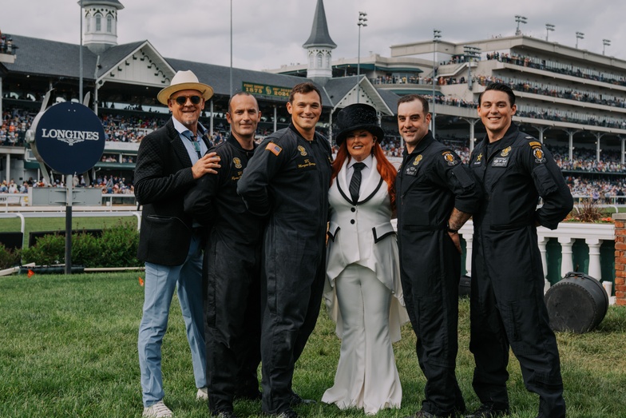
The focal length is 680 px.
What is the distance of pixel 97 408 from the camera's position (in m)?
4.46

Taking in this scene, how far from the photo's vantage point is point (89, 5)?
49.1m

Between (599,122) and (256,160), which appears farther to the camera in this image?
(599,122)

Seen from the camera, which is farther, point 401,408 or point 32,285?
point 32,285

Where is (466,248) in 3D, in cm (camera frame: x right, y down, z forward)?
(209, 53, 930)

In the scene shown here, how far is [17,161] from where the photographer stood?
36.2 meters

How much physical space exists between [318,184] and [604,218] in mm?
8428

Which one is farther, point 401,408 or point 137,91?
point 137,91

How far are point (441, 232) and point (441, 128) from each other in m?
64.9

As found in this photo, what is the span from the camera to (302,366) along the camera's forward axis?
580cm

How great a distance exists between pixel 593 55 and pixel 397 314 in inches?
3256

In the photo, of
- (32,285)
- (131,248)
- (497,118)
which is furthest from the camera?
(131,248)

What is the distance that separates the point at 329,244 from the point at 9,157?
3394 centimetres

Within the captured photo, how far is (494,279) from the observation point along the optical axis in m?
4.09

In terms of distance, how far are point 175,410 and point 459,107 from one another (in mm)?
58371

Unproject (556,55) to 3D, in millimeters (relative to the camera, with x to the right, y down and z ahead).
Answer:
(27232, -17112, 75607)

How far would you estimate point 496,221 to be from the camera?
13.5 ft

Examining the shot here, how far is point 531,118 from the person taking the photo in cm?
6574

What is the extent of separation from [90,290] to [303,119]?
6.19m

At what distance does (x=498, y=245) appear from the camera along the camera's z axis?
13.4ft

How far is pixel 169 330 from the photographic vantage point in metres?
7.08

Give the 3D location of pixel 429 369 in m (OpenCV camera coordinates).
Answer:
(0.75, 1.02, 4.38)

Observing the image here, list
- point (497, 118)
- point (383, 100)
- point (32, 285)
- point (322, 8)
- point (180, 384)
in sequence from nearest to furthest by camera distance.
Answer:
point (497, 118)
point (180, 384)
point (32, 285)
point (383, 100)
point (322, 8)
